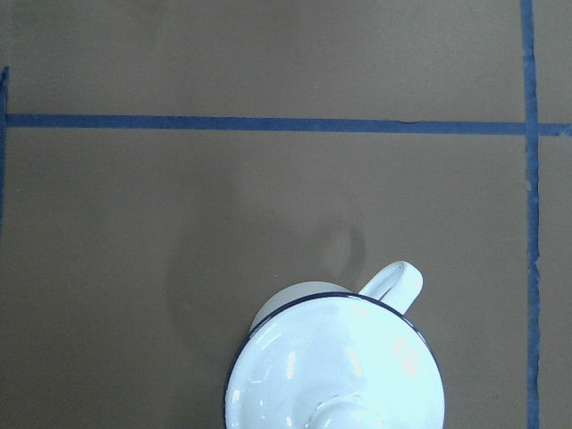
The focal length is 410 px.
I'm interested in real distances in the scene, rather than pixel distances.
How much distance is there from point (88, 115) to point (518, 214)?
13.08 inches

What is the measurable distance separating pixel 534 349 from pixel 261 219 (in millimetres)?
230

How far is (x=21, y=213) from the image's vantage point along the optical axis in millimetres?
304

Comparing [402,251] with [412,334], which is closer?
[412,334]

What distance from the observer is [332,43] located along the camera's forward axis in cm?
31.6

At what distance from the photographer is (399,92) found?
31.6 cm

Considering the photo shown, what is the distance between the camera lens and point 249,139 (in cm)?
31.1

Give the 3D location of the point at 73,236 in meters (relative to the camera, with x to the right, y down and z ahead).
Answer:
(-0.156, 0.015, 0.305)

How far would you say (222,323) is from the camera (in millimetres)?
307

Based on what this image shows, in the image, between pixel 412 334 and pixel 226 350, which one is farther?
pixel 226 350

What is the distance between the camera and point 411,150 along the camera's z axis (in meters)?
0.315

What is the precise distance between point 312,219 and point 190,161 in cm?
10.1

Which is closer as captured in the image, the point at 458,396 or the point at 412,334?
the point at 412,334

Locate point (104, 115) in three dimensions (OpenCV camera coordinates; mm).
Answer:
(-135, -75, 307)

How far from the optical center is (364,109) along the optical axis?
31.5 cm

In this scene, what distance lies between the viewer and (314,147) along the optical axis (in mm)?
313

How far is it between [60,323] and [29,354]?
0.103ft

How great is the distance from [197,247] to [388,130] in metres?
0.168

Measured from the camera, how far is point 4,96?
0.305 meters

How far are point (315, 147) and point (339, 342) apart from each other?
15.9 centimetres

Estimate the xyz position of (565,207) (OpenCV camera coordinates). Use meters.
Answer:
(0.215, -0.007, 0.318)
